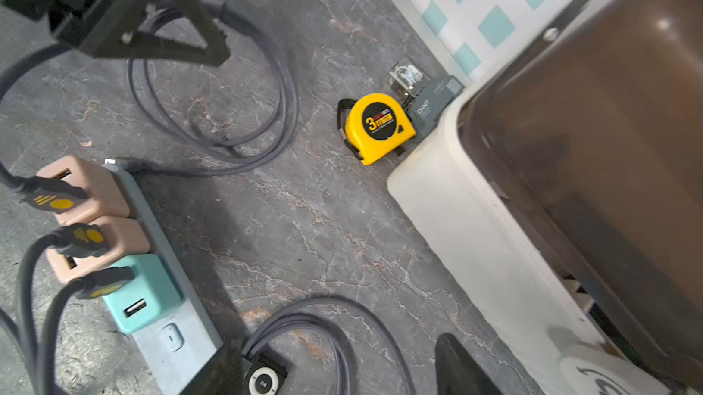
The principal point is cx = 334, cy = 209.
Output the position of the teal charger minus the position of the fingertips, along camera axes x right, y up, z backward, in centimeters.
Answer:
(-11.5, -0.5, -8.1)
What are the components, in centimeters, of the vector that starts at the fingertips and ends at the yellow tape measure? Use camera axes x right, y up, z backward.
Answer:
(4.1, 11.3, -17.5)
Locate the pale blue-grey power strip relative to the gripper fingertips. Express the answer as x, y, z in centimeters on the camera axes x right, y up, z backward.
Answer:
(-10.9, -3.7, -12.1)
